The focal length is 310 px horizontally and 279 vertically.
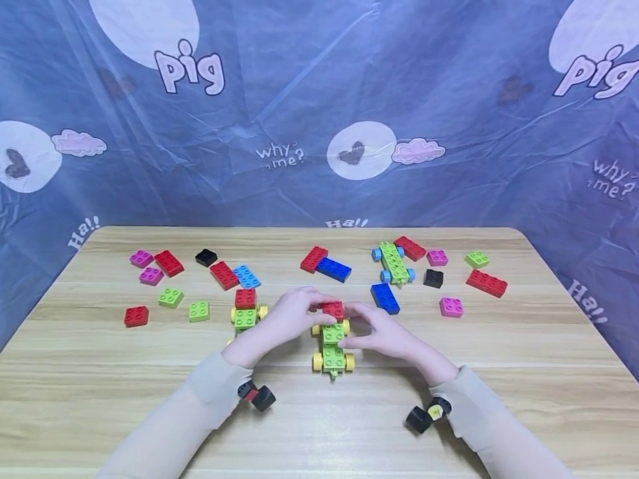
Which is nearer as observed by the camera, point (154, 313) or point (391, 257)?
point (154, 313)

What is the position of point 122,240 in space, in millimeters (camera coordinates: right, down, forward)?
(-437, 3, 661)

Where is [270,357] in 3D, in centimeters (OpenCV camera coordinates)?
(-8.1, 21.6, 50.4)

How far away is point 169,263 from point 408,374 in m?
0.488

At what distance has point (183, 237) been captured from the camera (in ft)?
2.225

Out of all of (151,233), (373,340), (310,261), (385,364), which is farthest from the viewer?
(151,233)

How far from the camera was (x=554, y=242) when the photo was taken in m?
0.668

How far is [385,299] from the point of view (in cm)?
56.4

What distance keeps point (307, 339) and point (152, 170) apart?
1.498 ft

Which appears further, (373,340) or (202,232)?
(202,232)

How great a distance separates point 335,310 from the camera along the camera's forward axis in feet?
1.571

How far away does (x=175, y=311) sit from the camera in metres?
0.542

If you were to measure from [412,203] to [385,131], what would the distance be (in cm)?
20.5

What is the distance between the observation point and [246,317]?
0.483 meters

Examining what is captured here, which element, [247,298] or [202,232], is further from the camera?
[202,232]

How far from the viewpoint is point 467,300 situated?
588mm

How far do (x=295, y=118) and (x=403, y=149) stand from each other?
0.208m

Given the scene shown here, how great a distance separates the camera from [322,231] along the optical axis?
28.38 inches

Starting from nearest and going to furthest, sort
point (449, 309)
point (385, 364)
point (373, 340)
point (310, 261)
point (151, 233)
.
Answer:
point (373, 340)
point (385, 364)
point (449, 309)
point (310, 261)
point (151, 233)

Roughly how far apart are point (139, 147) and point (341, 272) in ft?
1.505

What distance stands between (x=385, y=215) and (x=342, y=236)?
11.2 cm

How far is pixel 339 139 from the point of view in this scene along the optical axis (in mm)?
549

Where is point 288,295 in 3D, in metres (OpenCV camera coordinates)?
(-0.044, 0.088, 0.433)
